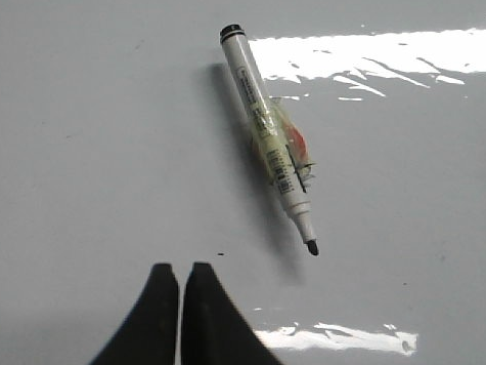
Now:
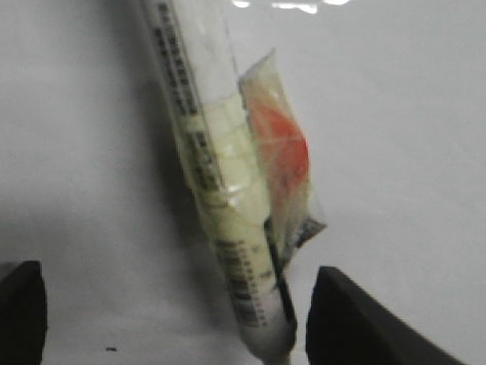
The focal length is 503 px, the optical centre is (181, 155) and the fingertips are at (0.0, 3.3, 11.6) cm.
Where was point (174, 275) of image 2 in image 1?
[252, 211]
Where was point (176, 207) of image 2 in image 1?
[252, 174]
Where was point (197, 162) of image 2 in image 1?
[257, 120]
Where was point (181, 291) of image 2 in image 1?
[256, 220]
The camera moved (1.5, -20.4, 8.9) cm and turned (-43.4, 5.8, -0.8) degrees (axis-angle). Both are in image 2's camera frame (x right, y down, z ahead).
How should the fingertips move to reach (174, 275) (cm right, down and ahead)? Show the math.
Same point in image 1: (252, 211)
Lens distortion: small
Corrected for the turn = (252, 211) rotated by (43.4, -5.8, 0.8) degrees = (211, -222)
Shift in y = -222 − 275 = -497 px
Pixels from centre = -222 − 155 = -377 px
Depth = (focal length × move down − pixels from centre × move ahead) / shift = (503 × (-20.4) − (-377) × 8.9) / (-497) = (-10261.2 − (-3355.3)) / (-497) = -6905.9 / (-497) = 13.9 cm
Right of the camera = (x − centre x) × depth / focal length = (174 − 181) × 13.9 / 503 = -0.2 cm
Down from the camera = (y − centre y) × depth / focal length = (275 − 155) × 13.9 / 503 = 3.3 cm
Offset = (right, down, depth) − fingertips = (-0.2, 3.3, 13.9) − (0.0, 3.3, 11.6) = (-0.2, 0.0, 2.3) cm
Between the fingers? no
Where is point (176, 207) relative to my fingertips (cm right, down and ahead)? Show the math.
Same point in image 1: (252, 174)
Lens distortion: small
Corrected for the turn = (252, 174) rotated by (43.4, -5.8, 0.8) degrees = (215, -283)
Shift in y = -283 − 207 = -490 px
Pixels from centre = -283 − 155 = -438 px
Depth = (focal length × move down − pixels from centre × move ahead) / shift = (503 × (-20.4) − (-438) × 8.9) / (-490) = (-10261.2 − (-3898.2)) / (-490) = -6363 / (-490) = 13.0 cm
Right of the camera = (x − centre x) × depth / focal length = (176 − 181) × 13.0 / 503 = -0.1 cm
Down from the camera = (y − centre y) × depth / focal length = (207 − 155) × 13.0 / 503 = 1.3 cm
Offset = (right, down, depth) − fingertips = (-0.1, 1.3, 13.0) − (0.0, 3.3, 11.6) = (-0.1, -2.0, 1.4) cm
Between the fingers? no
